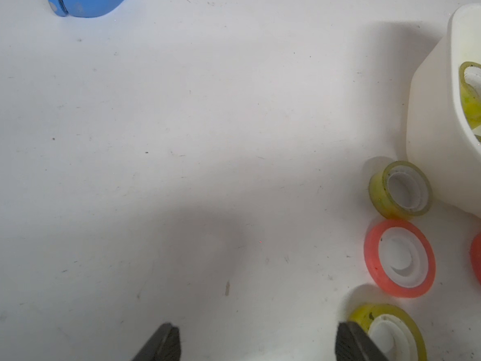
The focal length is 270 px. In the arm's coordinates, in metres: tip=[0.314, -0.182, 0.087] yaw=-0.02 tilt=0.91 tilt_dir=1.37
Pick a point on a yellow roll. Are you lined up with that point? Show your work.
Yellow roll: pixel (385, 322)
Spot straight below the gripper: (231, 323)
Error right in the picture ~ 0.096 m
Error up in the picture ~ 0.000 m
Picture right, in the arm's axes = (cos(yaw), sin(yaw)) = (cos(-0.02), sin(-0.02)) = (1.000, -0.020)
Picture up, in the arm's axes = (-sin(yaw), cos(yaw)) = (0.020, 1.000)
Move = error right * picture right + error up * picture up = 0.096 * (1.000, -0.020) + 0.000 * (0.020, 1.000) = (0.096, -0.002) m
New position = tip + move = (0.314, -0.182) + (0.096, -0.002) = (0.410, -0.184) m
Distance to move = sqrt(0.096**2 + (-0.002)**2) = 0.096 m
Lined up (within 0.02 m)? 0.096 >= 0.02, so no
